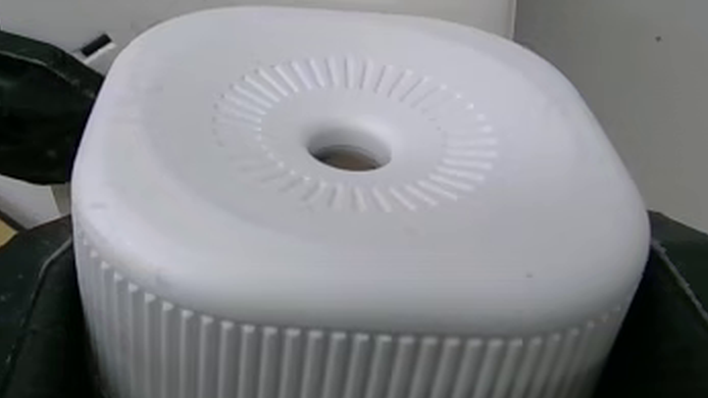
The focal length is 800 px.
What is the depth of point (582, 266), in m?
0.07
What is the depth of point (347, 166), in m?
0.09
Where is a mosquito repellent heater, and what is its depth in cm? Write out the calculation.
Location: (354, 250)
Opposite edges: (78, 283), (628, 306)
Size in the image = √((628 - 78)² + (306 - 283)²) = 550 px
Actual size ≈ 5.1 cm
Depth = focal length · actual size / size in the image = 800 · 5.1 / 550 = 7.4 cm
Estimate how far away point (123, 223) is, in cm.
6.9
